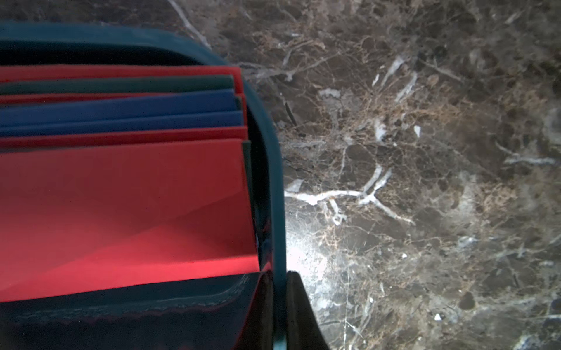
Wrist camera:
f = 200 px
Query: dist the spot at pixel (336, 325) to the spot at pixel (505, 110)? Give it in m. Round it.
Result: around 0.22m
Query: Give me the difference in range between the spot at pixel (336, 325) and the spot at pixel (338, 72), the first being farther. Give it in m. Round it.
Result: around 0.03m
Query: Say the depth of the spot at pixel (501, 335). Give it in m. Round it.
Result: around 0.19m
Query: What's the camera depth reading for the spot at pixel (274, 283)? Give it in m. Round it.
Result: around 0.08m
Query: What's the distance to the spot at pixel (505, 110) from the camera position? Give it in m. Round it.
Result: around 0.16m
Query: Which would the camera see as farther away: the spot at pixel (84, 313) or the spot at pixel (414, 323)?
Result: the spot at pixel (414, 323)
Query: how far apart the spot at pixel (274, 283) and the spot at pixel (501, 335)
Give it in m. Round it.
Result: around 0.26m
